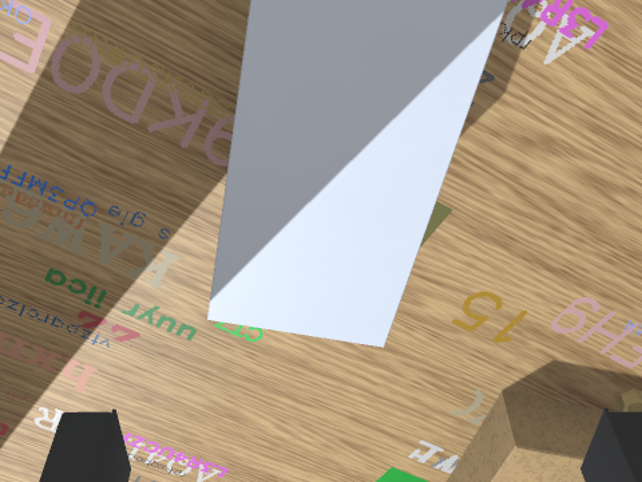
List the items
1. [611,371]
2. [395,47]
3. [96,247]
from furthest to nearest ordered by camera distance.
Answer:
[611,371], [96,247], [395,47]

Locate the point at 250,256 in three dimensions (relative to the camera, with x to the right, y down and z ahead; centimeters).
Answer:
(-2.2, 0.5, 21.9)

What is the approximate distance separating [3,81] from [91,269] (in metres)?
0.096

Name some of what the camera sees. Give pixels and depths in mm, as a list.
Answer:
- nut [634, 400]: 362 mm
- block [341, 157]: 197 mm

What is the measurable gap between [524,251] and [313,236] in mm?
137

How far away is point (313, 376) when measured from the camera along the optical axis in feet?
1.199

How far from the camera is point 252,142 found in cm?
19.5

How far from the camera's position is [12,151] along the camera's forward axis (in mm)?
286

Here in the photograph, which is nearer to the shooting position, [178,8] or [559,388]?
[178,8]

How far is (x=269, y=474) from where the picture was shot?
0.418 metres

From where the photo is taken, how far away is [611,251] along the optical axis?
313mm

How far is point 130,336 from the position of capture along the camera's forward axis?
35.0 centimetres

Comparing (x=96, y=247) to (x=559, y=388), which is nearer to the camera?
(x=96, y=247)

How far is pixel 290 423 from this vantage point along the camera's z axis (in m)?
0.389

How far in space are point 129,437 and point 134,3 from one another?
0.253 m

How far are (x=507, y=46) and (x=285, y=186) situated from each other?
110 millimetres

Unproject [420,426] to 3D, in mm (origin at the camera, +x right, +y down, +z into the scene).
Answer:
(55, 103, 388)

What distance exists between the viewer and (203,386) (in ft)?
1.218
